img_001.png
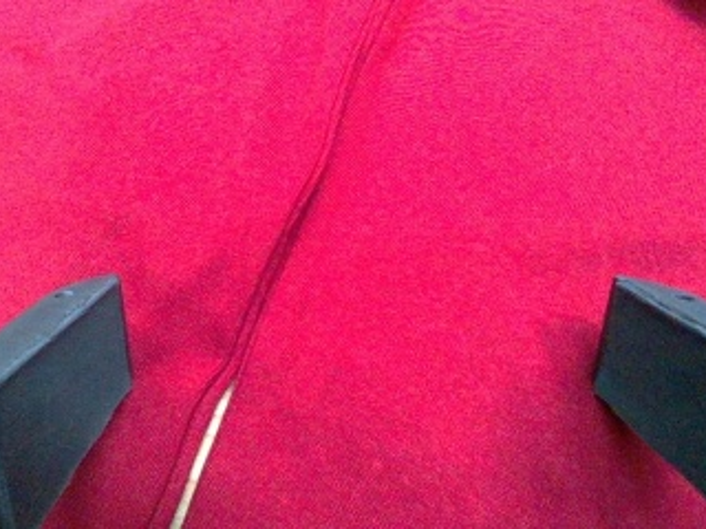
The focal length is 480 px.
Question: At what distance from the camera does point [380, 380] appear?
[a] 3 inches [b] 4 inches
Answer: [b] 4 inches

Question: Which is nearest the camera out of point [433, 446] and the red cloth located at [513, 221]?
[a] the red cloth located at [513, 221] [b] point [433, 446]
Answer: [b] point [433, 446]

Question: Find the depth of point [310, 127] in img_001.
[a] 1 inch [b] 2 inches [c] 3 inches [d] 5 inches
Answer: [d] 5 inches

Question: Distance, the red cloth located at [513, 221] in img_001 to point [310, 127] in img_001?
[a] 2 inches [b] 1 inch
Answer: [a] 2 inches

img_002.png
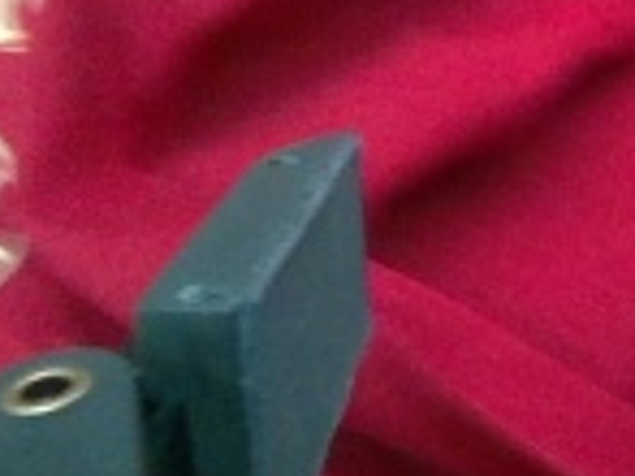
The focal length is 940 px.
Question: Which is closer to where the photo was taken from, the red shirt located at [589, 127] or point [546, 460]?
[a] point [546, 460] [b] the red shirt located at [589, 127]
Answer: [a] point [546, 460]

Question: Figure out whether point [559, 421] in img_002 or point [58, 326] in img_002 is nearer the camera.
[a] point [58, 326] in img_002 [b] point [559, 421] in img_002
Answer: [b] point [559, 421] in img_002

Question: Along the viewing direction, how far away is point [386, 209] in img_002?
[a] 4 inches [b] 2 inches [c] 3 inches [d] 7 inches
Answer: [d] 7 inches

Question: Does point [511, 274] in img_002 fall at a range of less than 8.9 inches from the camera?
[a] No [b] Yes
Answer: [b] Yes

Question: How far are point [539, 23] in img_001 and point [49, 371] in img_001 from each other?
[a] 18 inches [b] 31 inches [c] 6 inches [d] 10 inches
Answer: [c] 6 inches

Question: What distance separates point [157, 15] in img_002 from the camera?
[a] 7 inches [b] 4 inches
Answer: [a] 7 inches

